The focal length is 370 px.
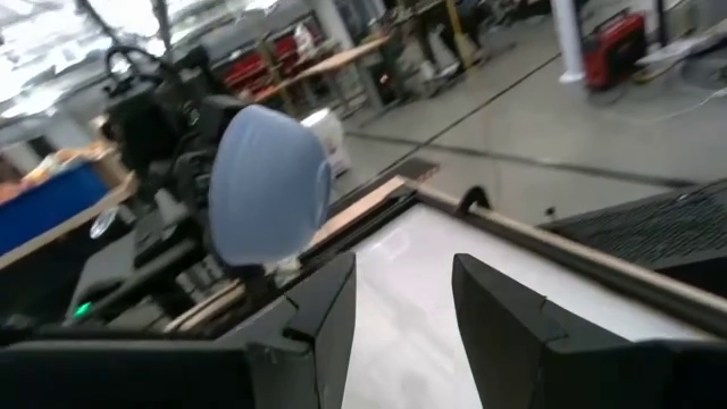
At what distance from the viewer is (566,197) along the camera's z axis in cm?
183.6

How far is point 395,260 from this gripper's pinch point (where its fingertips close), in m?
0.60

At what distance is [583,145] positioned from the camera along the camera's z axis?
2184mm

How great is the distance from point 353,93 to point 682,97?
3147 mm

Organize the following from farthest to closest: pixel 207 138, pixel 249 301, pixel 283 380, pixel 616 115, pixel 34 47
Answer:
pixel 34 47, pixel 616 115, pixel 249 301, pixel 207 138, pixel 283 380

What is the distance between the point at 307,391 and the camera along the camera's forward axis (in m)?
0.06

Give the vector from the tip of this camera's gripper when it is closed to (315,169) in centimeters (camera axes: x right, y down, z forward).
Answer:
(-6.2, -5.5, 24.9)

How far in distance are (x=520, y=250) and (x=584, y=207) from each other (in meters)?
1.38

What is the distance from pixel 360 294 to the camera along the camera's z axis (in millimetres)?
660

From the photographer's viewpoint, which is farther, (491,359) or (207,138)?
(207,138)

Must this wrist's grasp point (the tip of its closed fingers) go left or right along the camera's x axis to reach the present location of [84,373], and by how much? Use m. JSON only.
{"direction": "left", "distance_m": 0.038}

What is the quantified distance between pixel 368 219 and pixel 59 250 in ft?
3.26

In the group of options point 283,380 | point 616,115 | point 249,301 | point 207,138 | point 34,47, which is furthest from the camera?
point 34,47

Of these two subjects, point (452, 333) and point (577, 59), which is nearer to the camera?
point (452, 333)

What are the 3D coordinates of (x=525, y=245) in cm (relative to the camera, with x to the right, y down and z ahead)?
(24.2, 5.9, 56.5)

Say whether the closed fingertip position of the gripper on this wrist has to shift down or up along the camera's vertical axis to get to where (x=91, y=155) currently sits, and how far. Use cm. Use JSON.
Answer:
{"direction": "up", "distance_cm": 18.5}

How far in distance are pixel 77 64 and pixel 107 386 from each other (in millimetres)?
4736

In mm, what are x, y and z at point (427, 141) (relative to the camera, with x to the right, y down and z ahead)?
(509, -566, 3147)

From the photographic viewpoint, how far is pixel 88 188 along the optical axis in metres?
1.10

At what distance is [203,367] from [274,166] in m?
0.31

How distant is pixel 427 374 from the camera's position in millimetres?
459

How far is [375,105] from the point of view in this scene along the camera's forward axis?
441.2 cm

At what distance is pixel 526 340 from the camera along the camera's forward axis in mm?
64

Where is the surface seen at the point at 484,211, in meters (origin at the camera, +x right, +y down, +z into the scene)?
(0.207, 0.007, 0.657)

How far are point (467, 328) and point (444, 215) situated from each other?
69.2 centimetres

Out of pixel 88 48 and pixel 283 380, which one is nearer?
pixel 283 380

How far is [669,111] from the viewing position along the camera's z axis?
6.839ft
